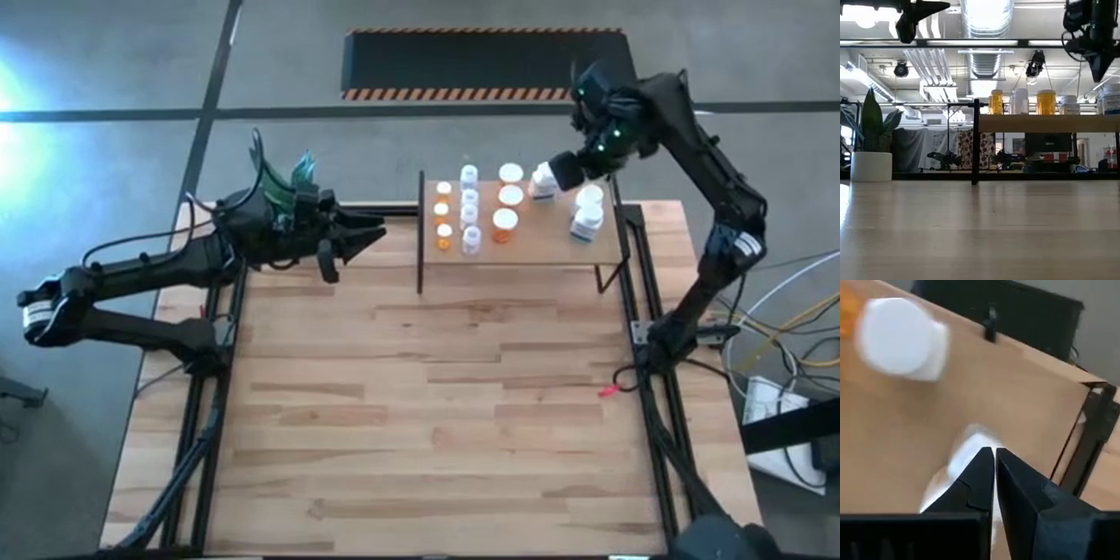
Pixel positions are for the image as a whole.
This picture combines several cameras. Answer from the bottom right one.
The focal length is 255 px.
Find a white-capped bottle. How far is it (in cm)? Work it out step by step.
Pixel: (900, 337)
Edge pixels: (896, 375), (909, 300)
Apparent size = √((909 − 896)² + (375 − 300)²) = 76 px
True size ≈ 4.5 cm
Depth = focal length × true size / apparent size = 255 × 4.5 / 76 = 15.1 cm
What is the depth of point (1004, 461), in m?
0.090
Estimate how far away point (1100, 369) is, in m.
1.207
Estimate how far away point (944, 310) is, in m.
0.339
